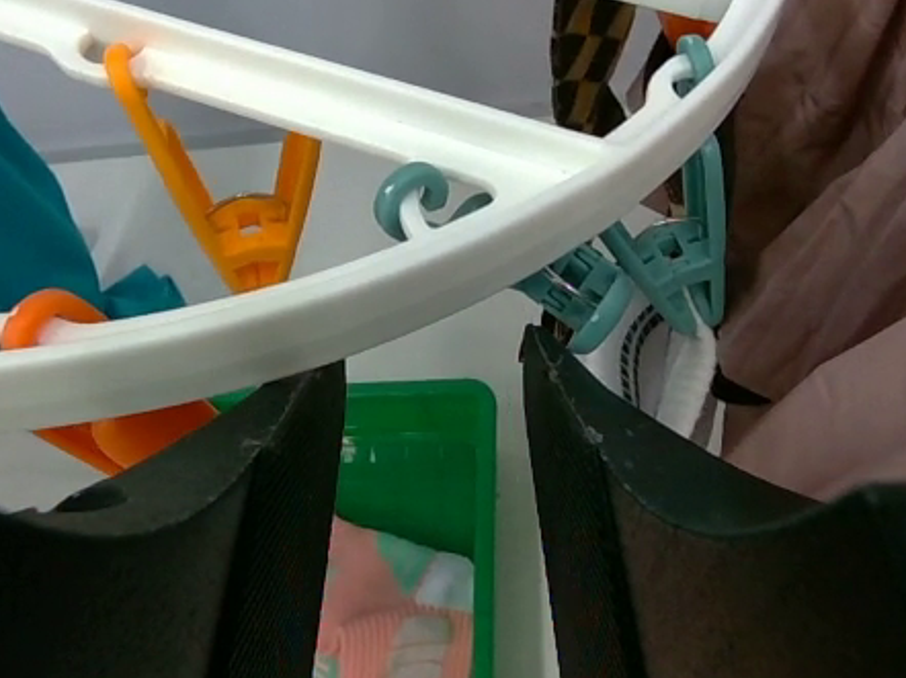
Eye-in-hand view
### Is the green tray at (417, 478) less than 0.6 m from the gripper's fingertips?
yep

